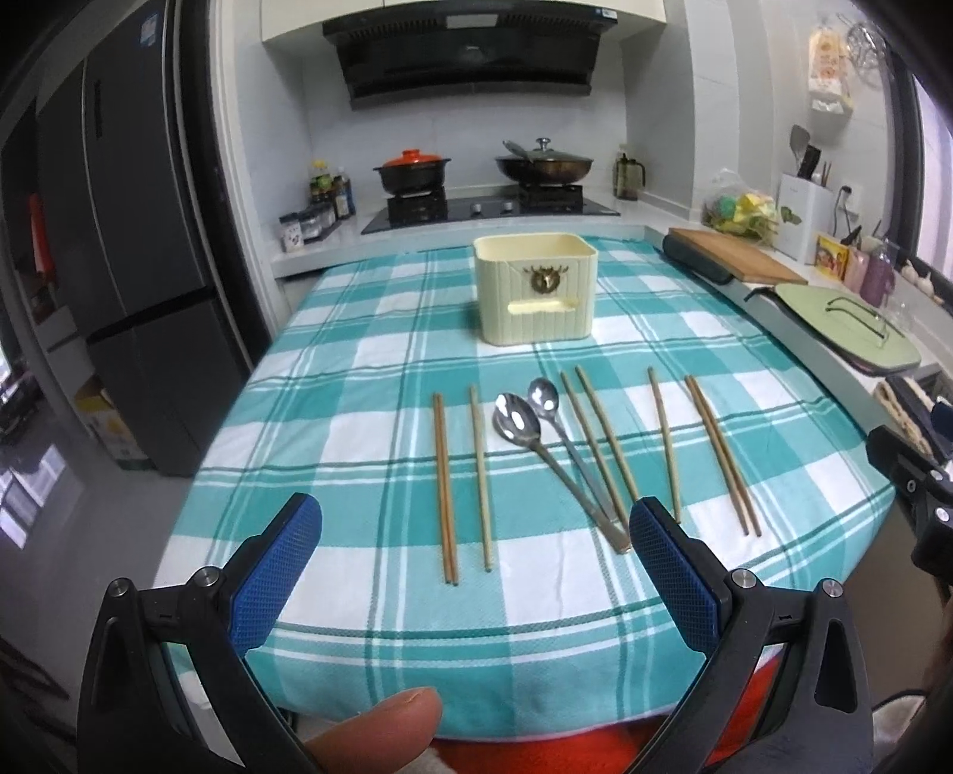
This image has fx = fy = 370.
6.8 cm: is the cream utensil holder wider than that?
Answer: yep
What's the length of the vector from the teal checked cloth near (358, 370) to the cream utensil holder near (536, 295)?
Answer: 26.1 cm
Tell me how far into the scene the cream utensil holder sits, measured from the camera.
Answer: 46.3 cm
